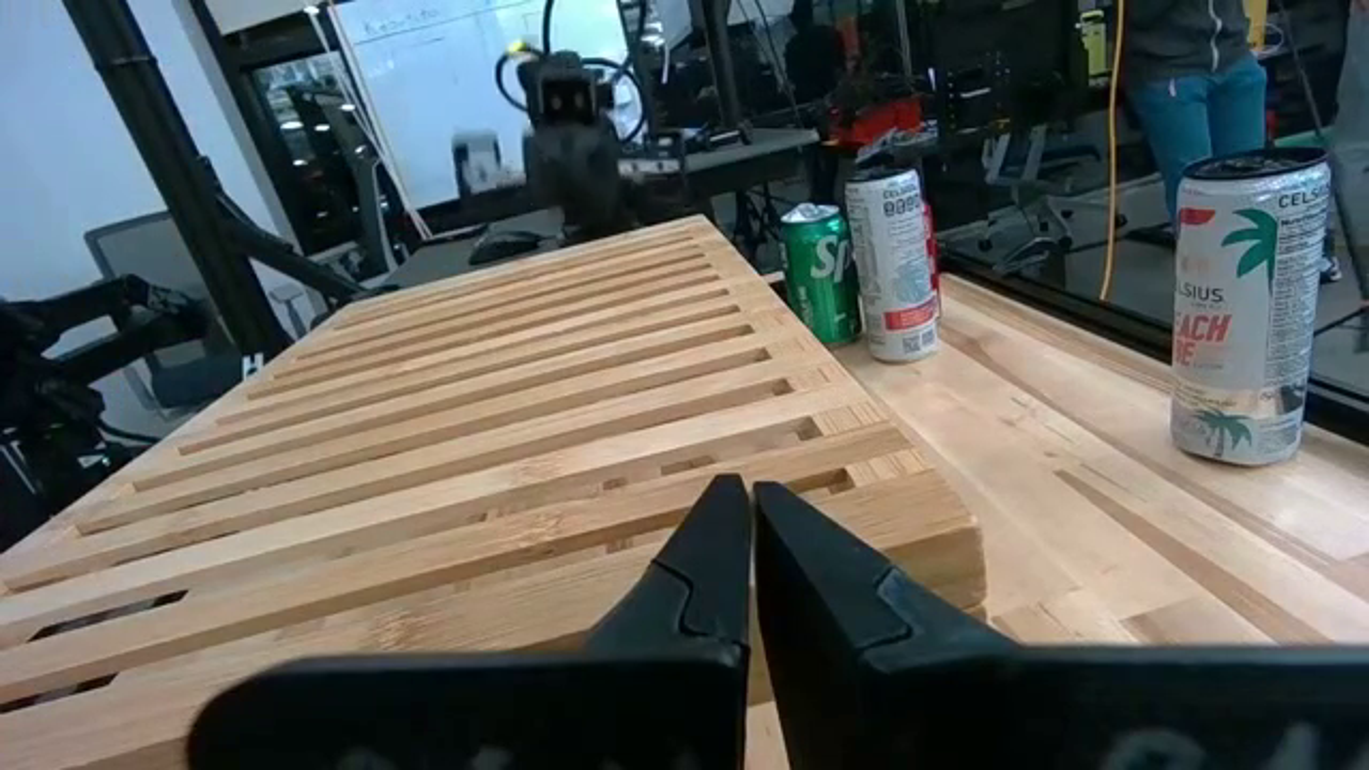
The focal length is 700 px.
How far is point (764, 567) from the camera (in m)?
0.088
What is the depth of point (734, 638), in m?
0.060
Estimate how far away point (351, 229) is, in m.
3.390
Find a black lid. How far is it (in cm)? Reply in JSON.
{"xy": [1256, 163], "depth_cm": 32.7}
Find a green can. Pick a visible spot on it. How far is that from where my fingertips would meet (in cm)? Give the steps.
Where the fingertips would meet: pixel (765, 502), depth ≈ 10.9 cm
Green can: pixel (816, 249), depth ≈ 61.3 cm
Ahead = object depth - fingertip depth = 61.3 - 10.9 = 50.4 cm
Right of the fingertips ≈ 9.4 cm
Down from the fingertips ≈ -13.8 cm
Distance = sqrt(ahead^2 + right^2 + down^2) = sqrt(50.4^2 + 9.4^2 + (-13.8)^2) = 53.1 cm
